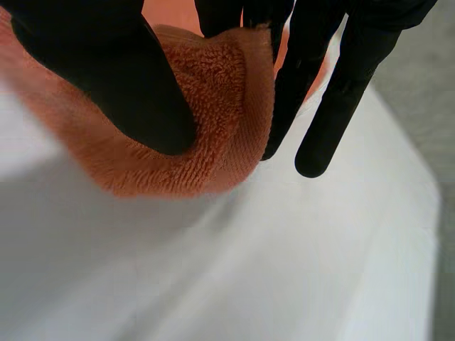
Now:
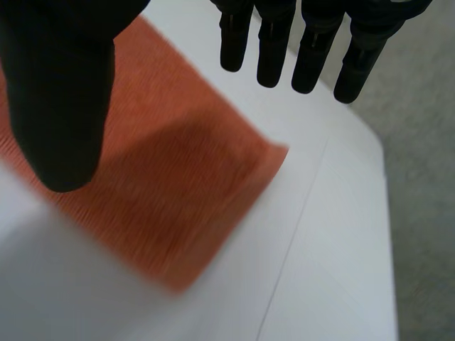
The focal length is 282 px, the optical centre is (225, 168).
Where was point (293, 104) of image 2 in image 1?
[362, 150]
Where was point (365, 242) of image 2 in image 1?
[405, 316]
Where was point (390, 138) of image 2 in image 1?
[452, 187]
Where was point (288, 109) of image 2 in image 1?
[356, 158]
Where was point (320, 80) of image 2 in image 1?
[391, 114]
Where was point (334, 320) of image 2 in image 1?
out of view
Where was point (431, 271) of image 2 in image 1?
out of view
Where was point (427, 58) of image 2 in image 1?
out of view
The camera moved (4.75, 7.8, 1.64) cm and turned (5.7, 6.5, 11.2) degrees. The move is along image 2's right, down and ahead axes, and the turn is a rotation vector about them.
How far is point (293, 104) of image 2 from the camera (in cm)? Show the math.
Match in image 1: (362, 150)
Lens distortion: small
Without the rotation = (362, 150) rotated by (-5.7, -6.5, -11.2) degrees = (321, 156)
Disparity in y = 156 - 104 = 52 px
Pixels from centre = 156 - 168 = -12 px
Depth = (focal length * move down - pixels from centre * move ahead) / disparity = (282 * 7.8 - (-12) * 1.64) / 52 = (2199.6 - (-19.68)) / 52 = 2219.28 / 52 = 42.7 cm
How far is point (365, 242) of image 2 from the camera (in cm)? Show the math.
Match in image 1: (405, 316)
Lens distortion: small
Without the rotation = (405, 316) rotated by (-5.7, -6.5, -11.2) degrees = (397, 307)
Disparity in y = 307 - 242 = 65 px
Pixels from centre = 307 - 168 = 139 px
Depth = (focal length * move down - pixels from centre * move ahead) / disparity = (282 * 7.8 - 139 * 1.64) / 65 = (2199.6 - 227.96) / 65 = 1971.64 / 65 = 30.3 cm
